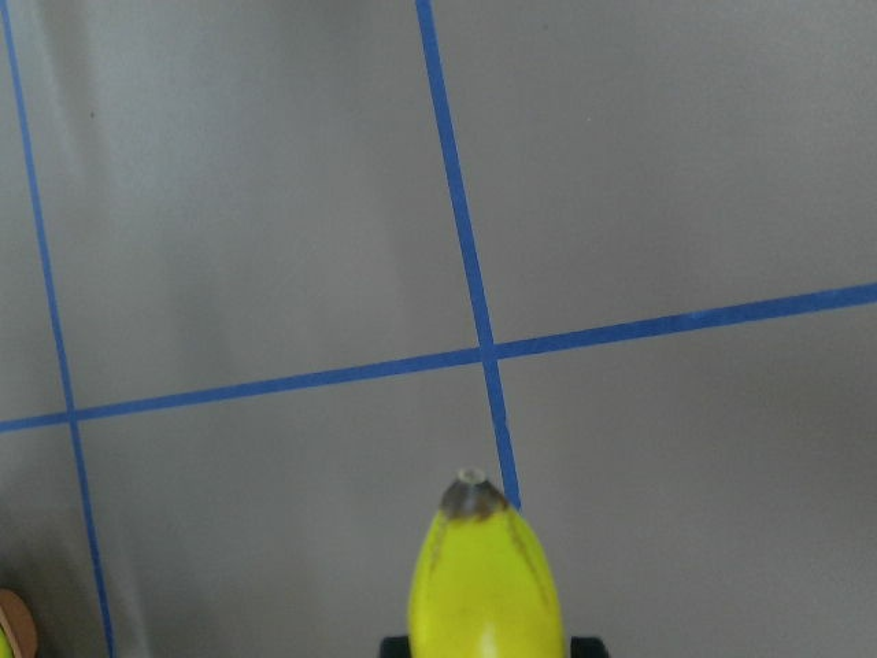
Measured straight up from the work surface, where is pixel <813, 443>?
Its height is 0.0 cm.
